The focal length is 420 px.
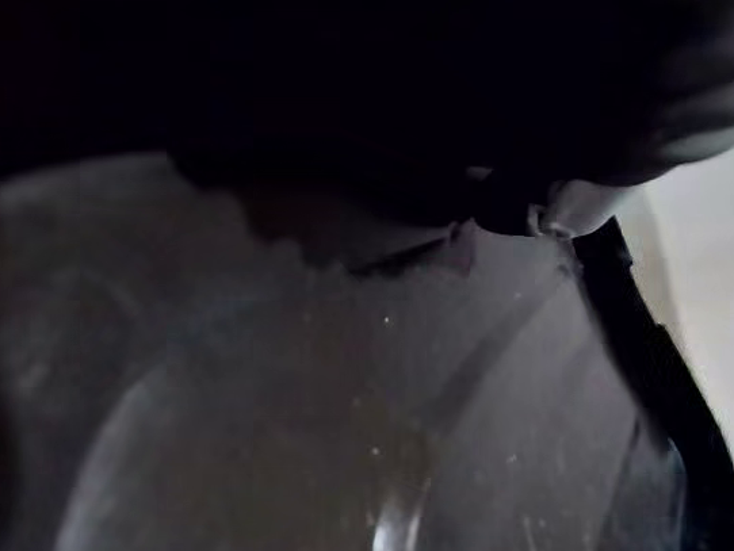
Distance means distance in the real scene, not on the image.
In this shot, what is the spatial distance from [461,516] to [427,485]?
0.039 feet

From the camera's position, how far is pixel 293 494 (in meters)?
0.070

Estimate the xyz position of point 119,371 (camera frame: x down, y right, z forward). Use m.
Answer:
(0.014, -0.037, 0.061)

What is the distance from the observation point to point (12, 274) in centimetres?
5.6

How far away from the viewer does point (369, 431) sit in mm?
87

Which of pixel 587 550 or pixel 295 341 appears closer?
pixel 295 341

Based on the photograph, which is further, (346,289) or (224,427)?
(346,289)

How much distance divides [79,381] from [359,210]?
6.0 cm

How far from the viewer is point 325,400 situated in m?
0.082

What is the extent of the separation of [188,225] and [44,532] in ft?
0.159

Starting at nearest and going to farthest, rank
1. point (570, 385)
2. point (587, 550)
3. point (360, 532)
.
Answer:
point (360, 532) → point (587, 550) → point (570, 385)

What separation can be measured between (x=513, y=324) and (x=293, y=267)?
0.264 ft

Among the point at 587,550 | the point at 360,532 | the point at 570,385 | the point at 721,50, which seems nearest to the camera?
the point at 721,50

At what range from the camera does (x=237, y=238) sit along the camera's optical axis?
0.079 meters

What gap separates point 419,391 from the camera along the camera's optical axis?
3.94 inches

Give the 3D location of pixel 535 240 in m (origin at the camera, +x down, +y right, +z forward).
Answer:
(-0.012, 0.058, 0.152)

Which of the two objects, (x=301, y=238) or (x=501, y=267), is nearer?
(x=301, y=238)

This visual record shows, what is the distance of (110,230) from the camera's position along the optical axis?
0.067 meters

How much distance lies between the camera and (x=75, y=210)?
0.064 m

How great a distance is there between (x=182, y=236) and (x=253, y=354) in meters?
0.024

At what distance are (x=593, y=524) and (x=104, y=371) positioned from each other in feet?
0.464

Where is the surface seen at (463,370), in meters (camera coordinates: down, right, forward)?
(0.025, 0.026, 0.113)

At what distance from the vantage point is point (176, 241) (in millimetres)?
73
